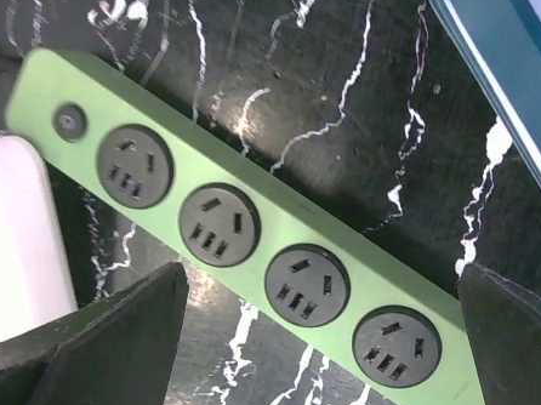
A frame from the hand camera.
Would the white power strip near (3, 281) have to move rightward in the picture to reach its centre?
Yes
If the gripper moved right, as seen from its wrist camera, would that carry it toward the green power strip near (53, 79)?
No
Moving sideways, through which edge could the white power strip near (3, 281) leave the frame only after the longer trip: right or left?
Right
